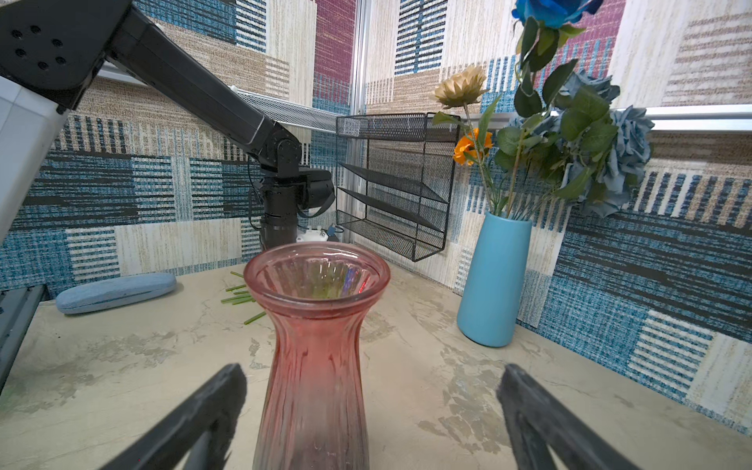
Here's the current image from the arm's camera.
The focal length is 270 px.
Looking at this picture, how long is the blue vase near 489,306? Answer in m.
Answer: 0.210
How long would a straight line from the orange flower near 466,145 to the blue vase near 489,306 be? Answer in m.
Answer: 0.279
